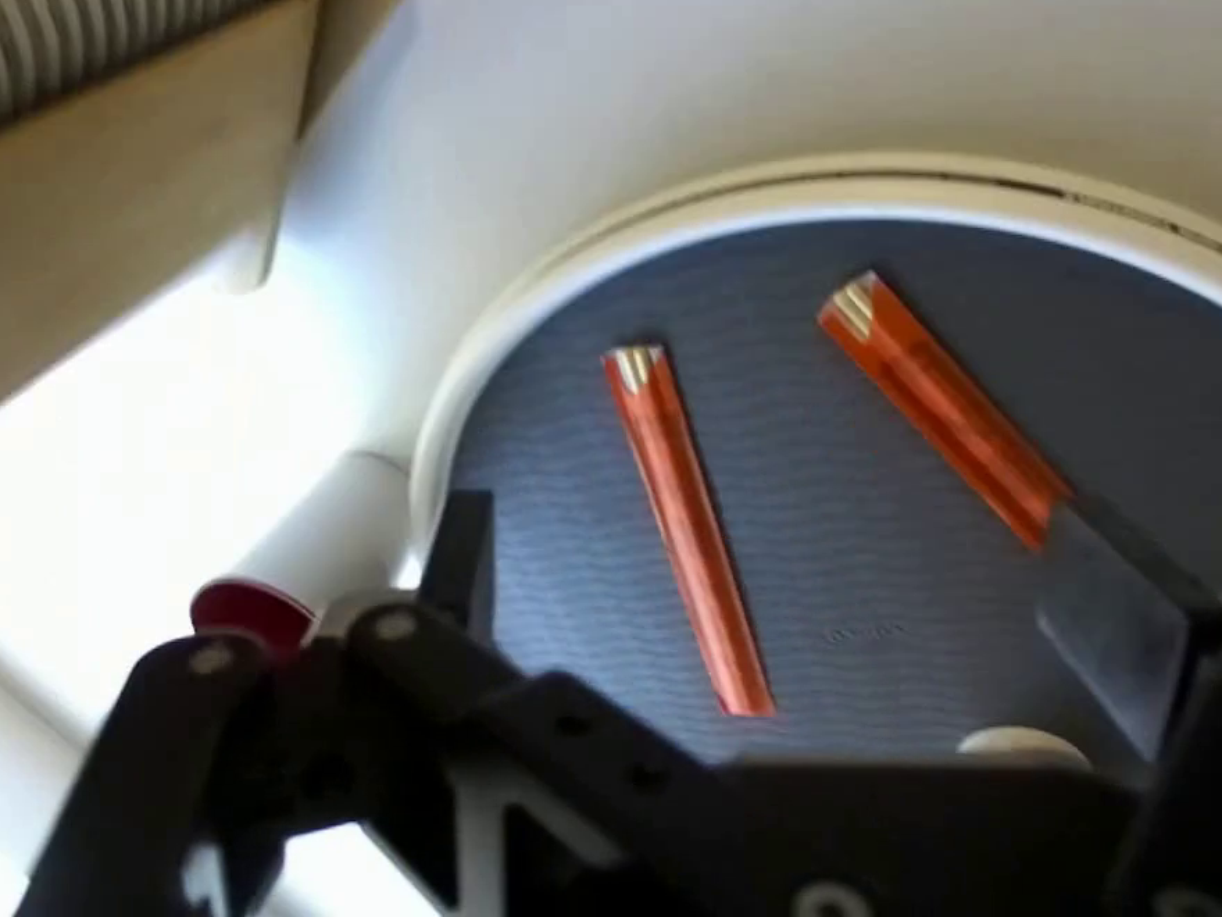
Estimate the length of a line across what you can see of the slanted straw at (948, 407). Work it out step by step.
True span ~ 2.7 cm
Endpoints: (922, 432), (975, 382)
Span in pixels = sqrt((975 - 922)**2 + (432 - 382)**2) = 73 px
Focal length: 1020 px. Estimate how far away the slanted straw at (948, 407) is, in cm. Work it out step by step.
Distance = focal length * true span / span in pixels = 1020 * 2.7 / 73 = 37.7 cm
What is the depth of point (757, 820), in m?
0.077
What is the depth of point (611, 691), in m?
0.560
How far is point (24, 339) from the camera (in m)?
0.287
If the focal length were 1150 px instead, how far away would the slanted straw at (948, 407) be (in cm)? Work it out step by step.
Distance = focal length * true span / span in pixels = 1150 * 2.7 / 73 = 42.5 cm
